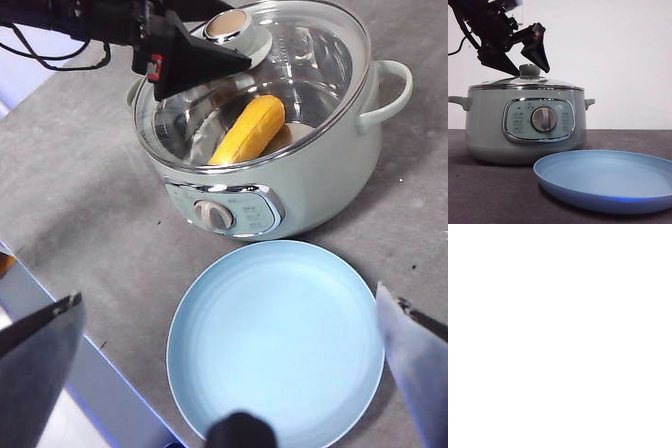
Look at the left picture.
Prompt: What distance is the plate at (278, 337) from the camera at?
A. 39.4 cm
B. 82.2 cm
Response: A.

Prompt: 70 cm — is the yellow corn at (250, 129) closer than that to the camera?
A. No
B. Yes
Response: B.

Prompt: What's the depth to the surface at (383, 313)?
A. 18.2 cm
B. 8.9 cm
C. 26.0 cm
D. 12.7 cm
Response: D.

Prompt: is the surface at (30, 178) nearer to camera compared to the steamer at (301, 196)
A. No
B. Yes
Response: A.

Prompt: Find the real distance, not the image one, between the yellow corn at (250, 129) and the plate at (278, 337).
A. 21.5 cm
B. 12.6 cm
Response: A.

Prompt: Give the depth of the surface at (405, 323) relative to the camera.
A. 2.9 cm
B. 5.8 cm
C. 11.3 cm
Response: C.

